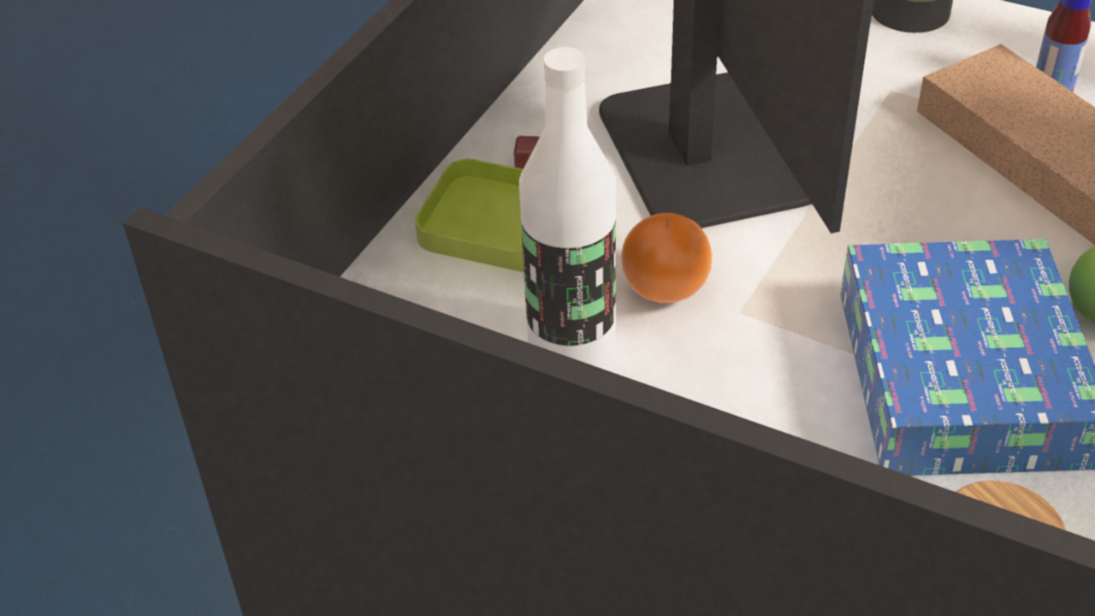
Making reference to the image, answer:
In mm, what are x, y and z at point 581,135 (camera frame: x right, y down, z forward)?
(25, -130, 1104)

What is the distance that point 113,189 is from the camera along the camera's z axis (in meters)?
2.79

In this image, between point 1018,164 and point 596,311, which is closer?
point 596,311

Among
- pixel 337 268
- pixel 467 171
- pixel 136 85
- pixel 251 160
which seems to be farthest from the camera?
pixel 136 85

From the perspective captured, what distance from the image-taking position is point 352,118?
4.218 feet

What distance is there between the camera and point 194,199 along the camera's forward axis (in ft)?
3.70

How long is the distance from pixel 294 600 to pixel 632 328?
0.40 metres

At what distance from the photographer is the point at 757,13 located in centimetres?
123.5

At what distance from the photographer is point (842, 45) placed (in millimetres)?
1079

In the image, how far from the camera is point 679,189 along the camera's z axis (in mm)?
1412

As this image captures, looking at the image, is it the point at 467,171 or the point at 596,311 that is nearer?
the point at 596,311

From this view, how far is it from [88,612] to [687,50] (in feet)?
4.20

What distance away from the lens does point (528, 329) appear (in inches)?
49.25

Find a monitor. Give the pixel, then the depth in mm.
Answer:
(784, 90), 1211 mm

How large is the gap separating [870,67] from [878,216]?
0.803 feet

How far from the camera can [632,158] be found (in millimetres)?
1447

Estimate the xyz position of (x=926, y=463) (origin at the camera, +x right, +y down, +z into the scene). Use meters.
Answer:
(0.298, 0.122, 1.155)

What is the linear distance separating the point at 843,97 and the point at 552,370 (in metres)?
0.33

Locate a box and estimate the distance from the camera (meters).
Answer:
[969,358], 1.173 meters
